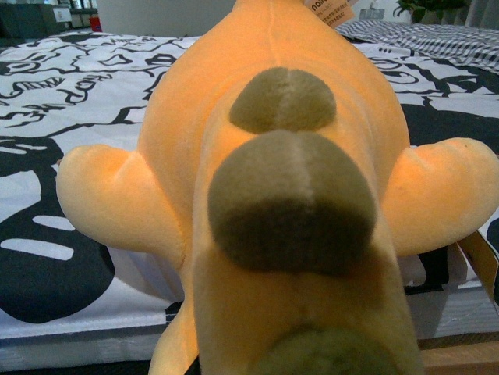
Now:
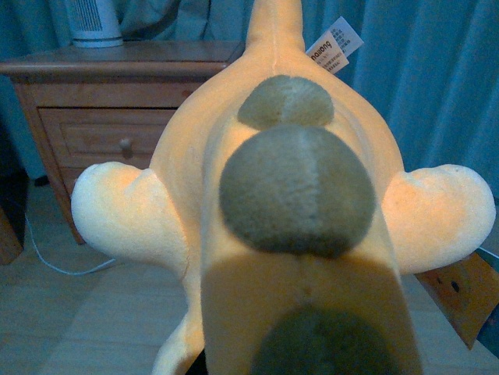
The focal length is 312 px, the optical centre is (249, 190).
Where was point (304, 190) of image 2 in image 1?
moved
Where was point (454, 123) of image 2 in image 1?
hidden
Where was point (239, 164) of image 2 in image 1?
moved
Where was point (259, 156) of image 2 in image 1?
moved
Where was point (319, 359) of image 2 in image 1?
on the gripper
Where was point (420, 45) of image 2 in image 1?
hidden
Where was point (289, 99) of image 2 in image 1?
moved
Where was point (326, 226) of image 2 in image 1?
moved
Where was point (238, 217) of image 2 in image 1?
moved
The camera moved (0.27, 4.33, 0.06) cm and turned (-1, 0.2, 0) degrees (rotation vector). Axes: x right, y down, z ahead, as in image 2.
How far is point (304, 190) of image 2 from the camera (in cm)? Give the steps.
Same point in image 1: it moved, so can't triangulate
Depth by eye ≈ 5.2 cm
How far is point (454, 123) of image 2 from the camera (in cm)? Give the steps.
Same point in image 1: hidden, so can't triangulate
Depth by eye ≈ 88.8 cm
